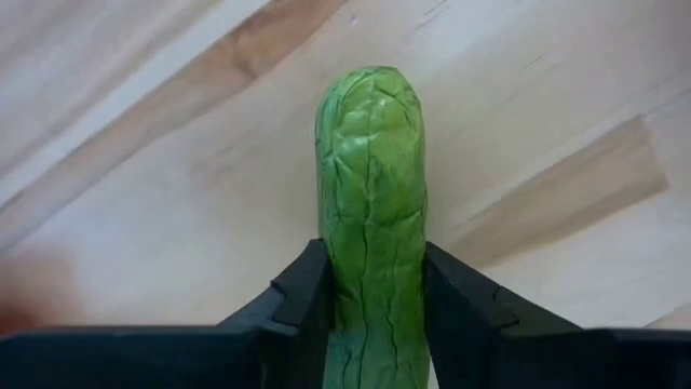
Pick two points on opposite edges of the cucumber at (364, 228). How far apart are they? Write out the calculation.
Real size ≈ 2.7 cm
Opposite edges: (320, 230), (424, 227)
Size in pixels = sqrt((424 - 320)^2 + (230 - 227)^2) = 104 px
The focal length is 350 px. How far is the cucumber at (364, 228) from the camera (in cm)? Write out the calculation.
Depth = focal length * real size / size in pixels = 350 * 2.7 / 104 = 9.1 cm
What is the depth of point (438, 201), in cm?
12.4
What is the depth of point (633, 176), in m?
0.123
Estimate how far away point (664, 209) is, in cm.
12.6
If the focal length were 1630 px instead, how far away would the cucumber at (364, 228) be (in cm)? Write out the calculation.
Depth = focal length * real size / size in pixels = 1630 * 2.7 / 104 = 42.3 cm
